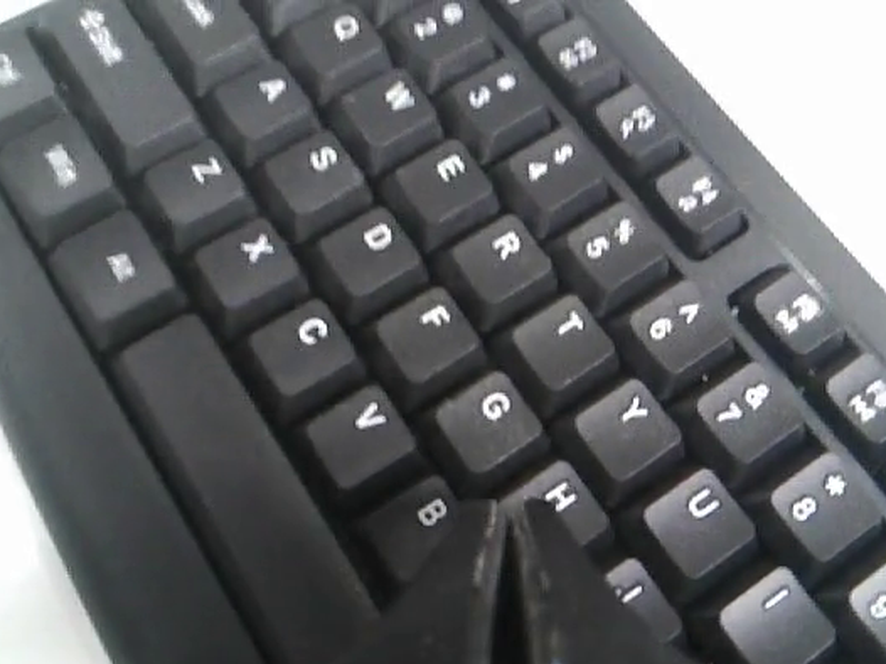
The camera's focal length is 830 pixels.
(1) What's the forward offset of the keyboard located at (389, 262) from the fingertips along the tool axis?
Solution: Projected onto the approach axis, the distance from the fingertips to the keyboard comes to 1.7 in.
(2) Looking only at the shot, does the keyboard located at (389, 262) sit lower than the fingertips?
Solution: No.
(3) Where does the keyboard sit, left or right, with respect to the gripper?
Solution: In the photo, the keyboard is found to the left of the gripper.
